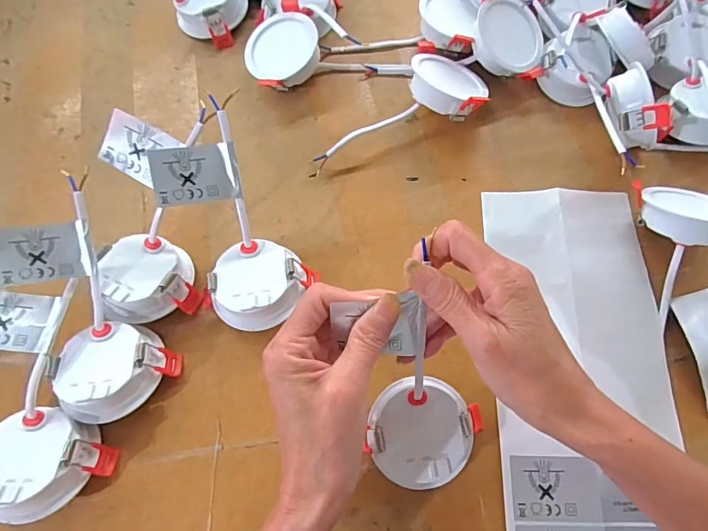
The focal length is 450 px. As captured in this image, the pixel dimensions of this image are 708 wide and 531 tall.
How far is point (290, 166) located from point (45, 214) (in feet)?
0.693

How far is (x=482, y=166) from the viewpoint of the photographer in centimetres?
39.6

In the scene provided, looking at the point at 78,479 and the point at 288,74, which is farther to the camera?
the point at 288,74

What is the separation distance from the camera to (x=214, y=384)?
34.7 centimetres

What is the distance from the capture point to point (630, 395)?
1.005 ft

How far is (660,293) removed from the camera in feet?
1.092

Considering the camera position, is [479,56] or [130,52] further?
[130,52]

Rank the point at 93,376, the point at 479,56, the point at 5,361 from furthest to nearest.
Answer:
the point at 479,56 → the point at 5,361 → the point at 93,376

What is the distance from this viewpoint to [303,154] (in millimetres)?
414

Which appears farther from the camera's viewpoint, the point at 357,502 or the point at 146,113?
the point at 146,113

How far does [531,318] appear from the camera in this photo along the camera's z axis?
22.6 cm

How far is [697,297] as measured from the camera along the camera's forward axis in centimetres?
33.1

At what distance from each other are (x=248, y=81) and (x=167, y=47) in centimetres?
9.4

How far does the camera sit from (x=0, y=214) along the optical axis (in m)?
0.408

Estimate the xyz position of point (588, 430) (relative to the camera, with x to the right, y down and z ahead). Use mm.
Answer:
(120, 84, 221)

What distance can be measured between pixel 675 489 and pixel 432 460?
0.438 feet

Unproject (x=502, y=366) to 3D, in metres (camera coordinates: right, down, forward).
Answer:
(0.077, 0.052, 0.226)

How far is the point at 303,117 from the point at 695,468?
1.296 ft

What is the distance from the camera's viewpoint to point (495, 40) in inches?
15.52

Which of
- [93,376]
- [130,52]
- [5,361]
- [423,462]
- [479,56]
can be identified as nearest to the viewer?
[423,462]

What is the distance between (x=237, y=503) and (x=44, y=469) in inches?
4.77

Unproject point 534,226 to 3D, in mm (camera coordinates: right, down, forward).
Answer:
(151, -32, 365)

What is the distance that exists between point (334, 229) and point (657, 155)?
11.84 inches
